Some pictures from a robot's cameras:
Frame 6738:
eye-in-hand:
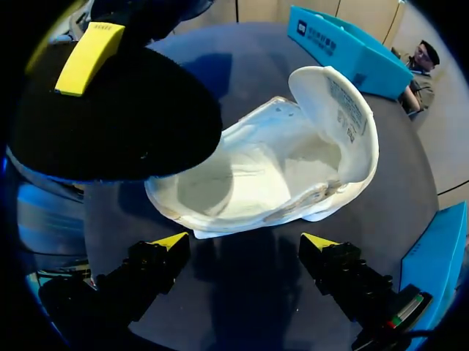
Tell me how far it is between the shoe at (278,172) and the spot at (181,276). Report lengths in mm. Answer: 191 mm.
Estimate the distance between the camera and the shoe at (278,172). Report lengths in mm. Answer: 172 mm.
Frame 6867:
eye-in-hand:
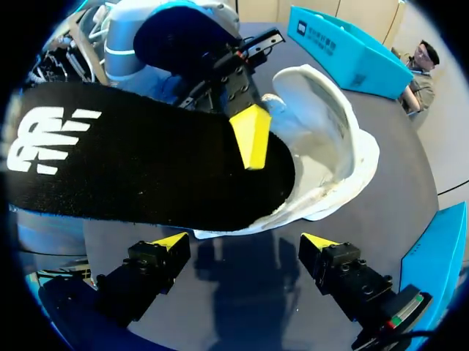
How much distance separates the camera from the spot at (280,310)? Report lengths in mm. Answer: 153 mm.
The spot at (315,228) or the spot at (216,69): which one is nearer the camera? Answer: The spot at (216,69).
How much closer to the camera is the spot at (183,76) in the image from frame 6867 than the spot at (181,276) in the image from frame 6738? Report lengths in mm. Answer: 59 mm.
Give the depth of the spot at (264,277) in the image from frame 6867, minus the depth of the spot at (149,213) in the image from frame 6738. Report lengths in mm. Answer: -26 mm.
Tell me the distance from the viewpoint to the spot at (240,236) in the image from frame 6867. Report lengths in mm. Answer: 187 mm.
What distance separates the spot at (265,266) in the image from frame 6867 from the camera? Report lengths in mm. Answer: 175 mm.
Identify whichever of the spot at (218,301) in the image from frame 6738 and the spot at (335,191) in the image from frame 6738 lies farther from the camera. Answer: The spot at (218,301) in the image from frame 6738.
